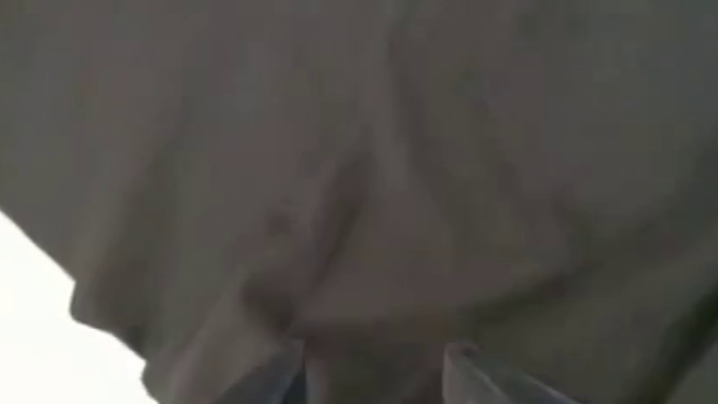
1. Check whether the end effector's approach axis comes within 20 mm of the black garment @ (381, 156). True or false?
false
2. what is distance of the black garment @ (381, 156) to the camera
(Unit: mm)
138 mm
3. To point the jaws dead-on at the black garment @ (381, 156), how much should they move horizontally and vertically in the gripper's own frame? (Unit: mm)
4 mm right and 35 mm up
